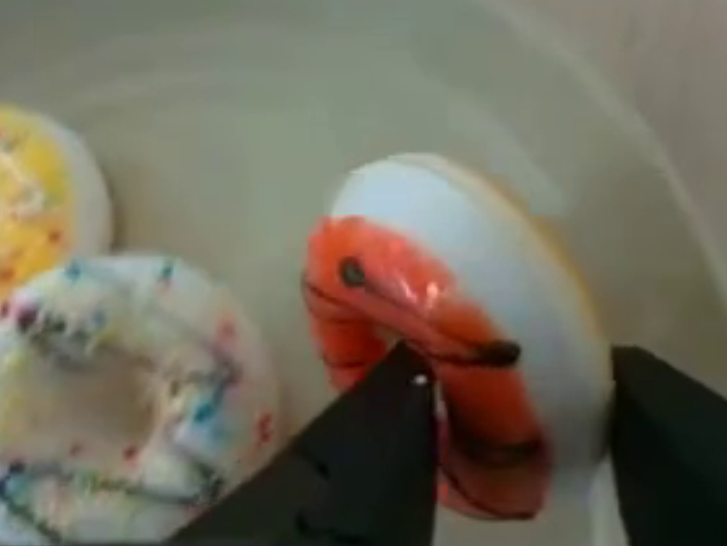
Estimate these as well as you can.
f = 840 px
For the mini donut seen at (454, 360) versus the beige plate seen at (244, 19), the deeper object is the beige plate.
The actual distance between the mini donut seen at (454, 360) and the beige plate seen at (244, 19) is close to 95 mm.
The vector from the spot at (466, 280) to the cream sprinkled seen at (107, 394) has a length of 61 mm.
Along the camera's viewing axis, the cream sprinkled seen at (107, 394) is 126 mm out.
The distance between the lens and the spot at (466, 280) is 92 mm.
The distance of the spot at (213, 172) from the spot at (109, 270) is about 36 mm.
